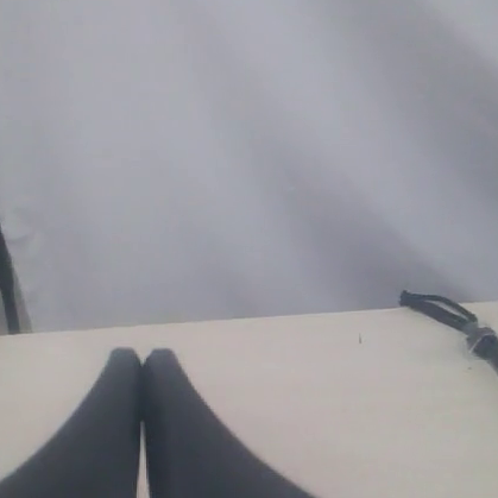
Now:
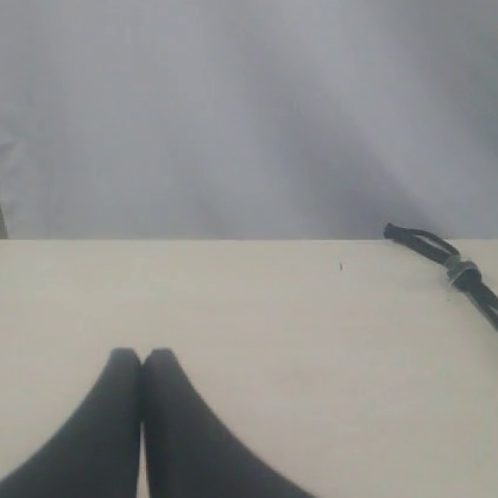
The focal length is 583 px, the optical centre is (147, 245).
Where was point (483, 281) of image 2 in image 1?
out of view
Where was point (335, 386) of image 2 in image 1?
[362, 469]
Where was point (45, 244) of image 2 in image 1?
[67, 332]
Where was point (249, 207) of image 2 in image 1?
[263, 282]
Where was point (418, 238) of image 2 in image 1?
[434, 304]
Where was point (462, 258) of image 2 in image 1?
[480, 324]
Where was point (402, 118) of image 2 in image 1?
[404, 187]
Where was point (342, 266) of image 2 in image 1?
[361, 339]
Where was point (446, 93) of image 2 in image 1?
[444, 161]
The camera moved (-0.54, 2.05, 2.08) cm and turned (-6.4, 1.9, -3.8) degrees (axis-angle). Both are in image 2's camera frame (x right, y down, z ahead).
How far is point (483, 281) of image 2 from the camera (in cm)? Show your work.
Same point in image 1: out of view, so can't triangulate
Depth ≈ 58.2 cm
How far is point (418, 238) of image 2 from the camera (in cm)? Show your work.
Same point in image 1: (434, 304)
Lens distortion: small
With the camera's turn undone = (434, 304) rotated by (6.4, -1.9, 3.8) degrees = (406, 256)
Shift in y = 256 - 238 = 18 px
Pixels from centre = 256 - 245 = 11 px
Depth = (focal length · move down - pixels from centre · move ahead) / shift = (583 · 2.05 - 11 · 2.08) / 18 = (1195.15 - 22.88) / 18 = 1172.27 / 18 = 65.1 cm
